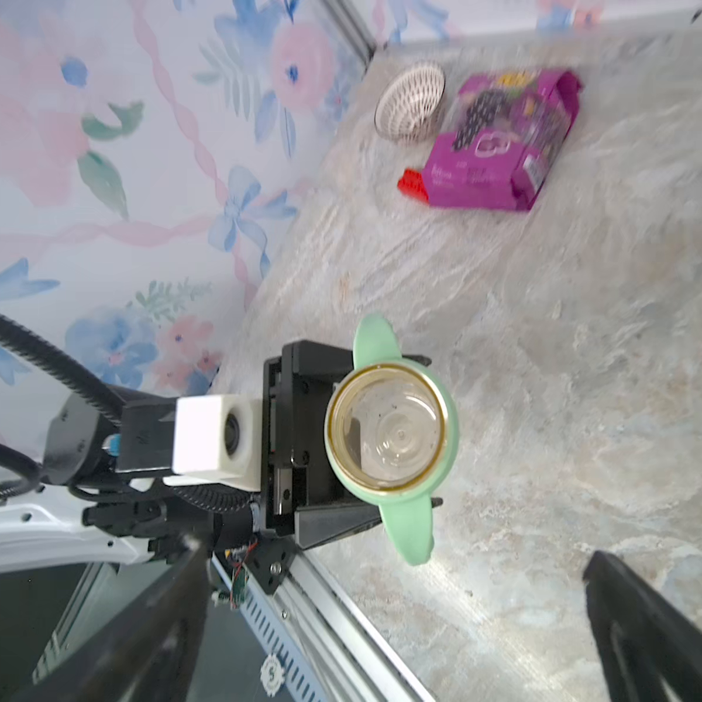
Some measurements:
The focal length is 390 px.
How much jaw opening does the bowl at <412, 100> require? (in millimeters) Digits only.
85
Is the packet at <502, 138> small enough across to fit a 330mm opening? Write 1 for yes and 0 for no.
1
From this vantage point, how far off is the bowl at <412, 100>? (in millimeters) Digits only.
591
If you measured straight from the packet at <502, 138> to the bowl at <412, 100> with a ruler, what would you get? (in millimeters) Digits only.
226
